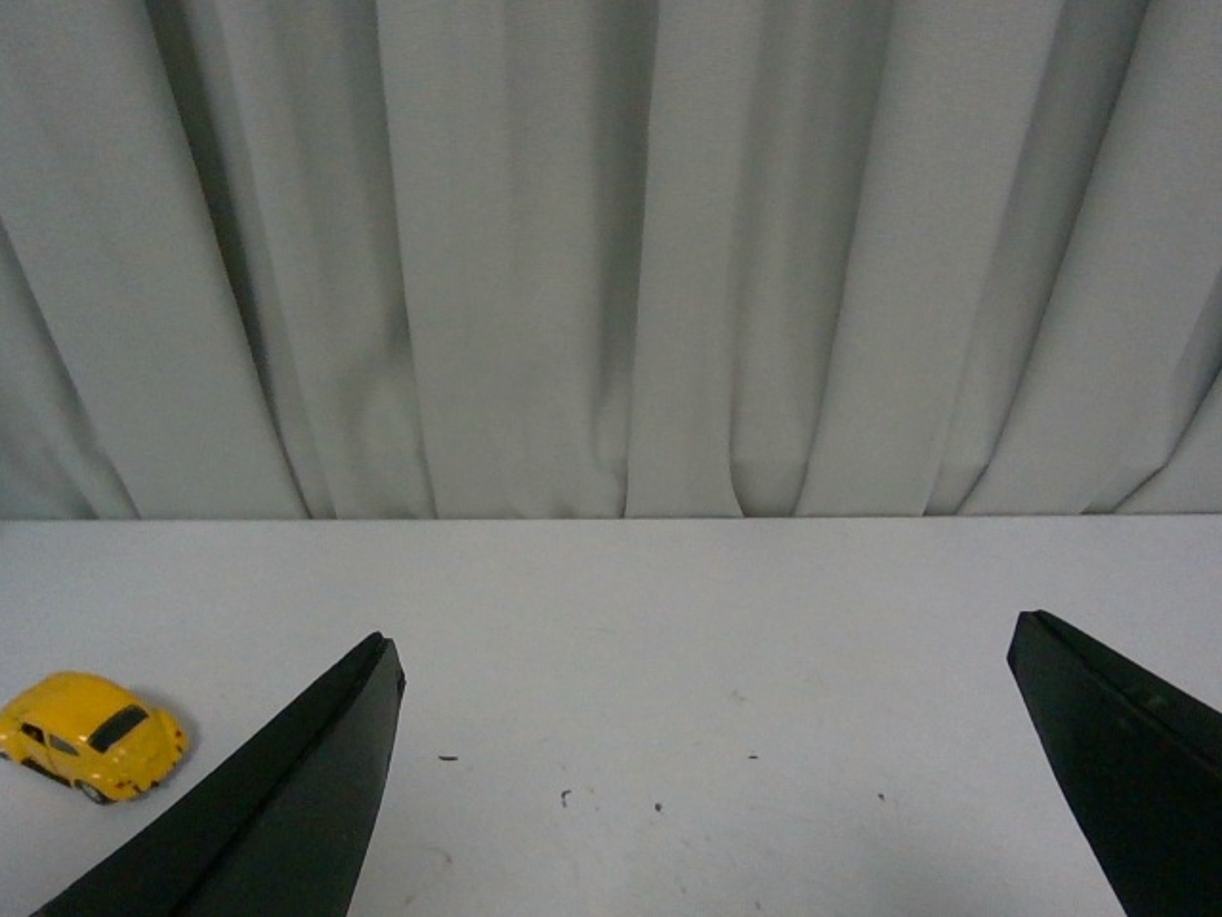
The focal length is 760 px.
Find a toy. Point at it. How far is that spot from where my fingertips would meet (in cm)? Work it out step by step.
Where the fingertips would meet: at (671, 638), depth ≈ 10.0 cm
Toy: at (79, 726), depth ≈ 36.0 cm
Ahead = object depth - fingertip depth = 36.0 - 10.0 = 26.0 cm
Right of the fingertips ≈ -26.2 cm
Down from the fingertips ≈ 10.1 cm
Total distance = √(ahead² + right² + down²) = √(26.0² + (-26.2)² + 10.1²) = 38.3 cm
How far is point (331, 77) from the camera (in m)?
0.399
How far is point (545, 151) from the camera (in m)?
0.408
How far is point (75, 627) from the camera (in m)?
0.480
